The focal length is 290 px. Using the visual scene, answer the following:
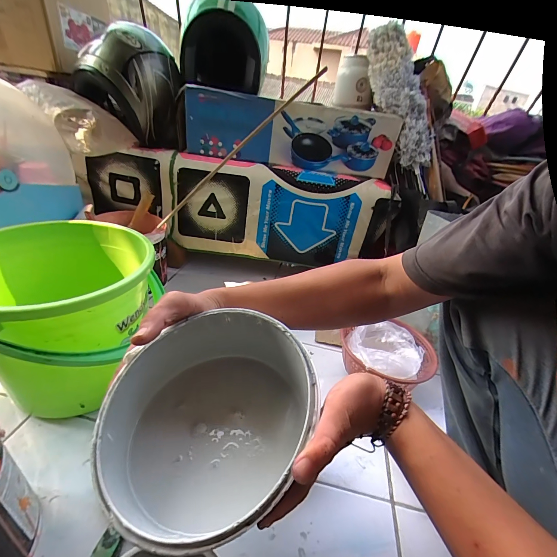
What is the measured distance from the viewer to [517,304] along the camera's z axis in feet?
0.977

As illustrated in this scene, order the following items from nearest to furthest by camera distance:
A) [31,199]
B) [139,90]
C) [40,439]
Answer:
[40,439] < [31,199] < [139,90]

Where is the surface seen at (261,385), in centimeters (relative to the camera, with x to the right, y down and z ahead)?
(-2.0, 12.8, 34.5)

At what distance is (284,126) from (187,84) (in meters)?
0.269

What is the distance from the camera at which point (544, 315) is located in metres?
0.287

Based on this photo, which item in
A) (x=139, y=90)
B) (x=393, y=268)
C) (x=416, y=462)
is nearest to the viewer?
(x=416, y=462)

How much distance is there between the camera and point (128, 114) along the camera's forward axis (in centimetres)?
75.0

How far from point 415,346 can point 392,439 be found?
1.399 ft

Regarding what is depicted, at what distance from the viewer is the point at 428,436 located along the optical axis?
0.753ft

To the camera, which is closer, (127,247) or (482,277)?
(482,277)

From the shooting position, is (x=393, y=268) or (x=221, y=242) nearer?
(x=393, y=268)

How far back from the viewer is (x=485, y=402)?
344 millimetres

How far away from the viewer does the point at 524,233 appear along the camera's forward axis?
0.244m

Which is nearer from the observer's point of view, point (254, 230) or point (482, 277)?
point (482, 277)

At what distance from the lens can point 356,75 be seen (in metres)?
1.075

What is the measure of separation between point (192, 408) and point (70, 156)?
73.7 cm

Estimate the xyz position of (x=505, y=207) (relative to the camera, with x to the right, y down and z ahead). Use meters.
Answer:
(0.204, -0.064, 0.260)

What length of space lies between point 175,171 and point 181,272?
0.303 m

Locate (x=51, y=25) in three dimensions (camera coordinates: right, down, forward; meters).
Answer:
(-0.529, -0.590, 0.677)

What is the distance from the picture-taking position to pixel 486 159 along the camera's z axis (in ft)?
3.024

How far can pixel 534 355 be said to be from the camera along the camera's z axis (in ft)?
0.942

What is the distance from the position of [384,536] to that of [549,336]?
13.85 inches

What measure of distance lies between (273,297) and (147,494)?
21.4 cm
